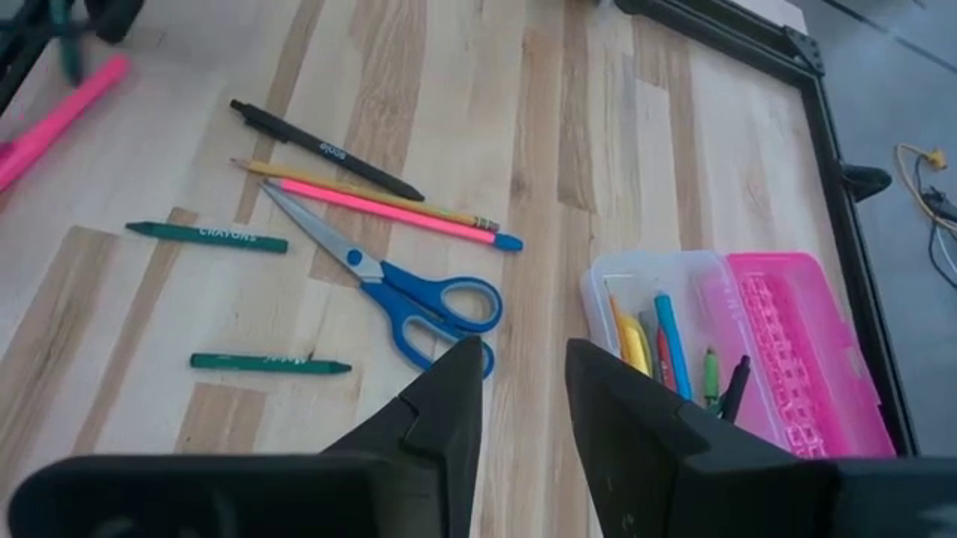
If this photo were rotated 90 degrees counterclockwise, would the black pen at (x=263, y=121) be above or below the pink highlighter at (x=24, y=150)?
above
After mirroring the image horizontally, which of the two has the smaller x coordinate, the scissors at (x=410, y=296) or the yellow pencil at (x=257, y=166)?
the scissors
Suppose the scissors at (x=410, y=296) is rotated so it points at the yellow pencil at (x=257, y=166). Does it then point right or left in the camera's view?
left
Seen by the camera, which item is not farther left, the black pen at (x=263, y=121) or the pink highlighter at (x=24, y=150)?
the black pen
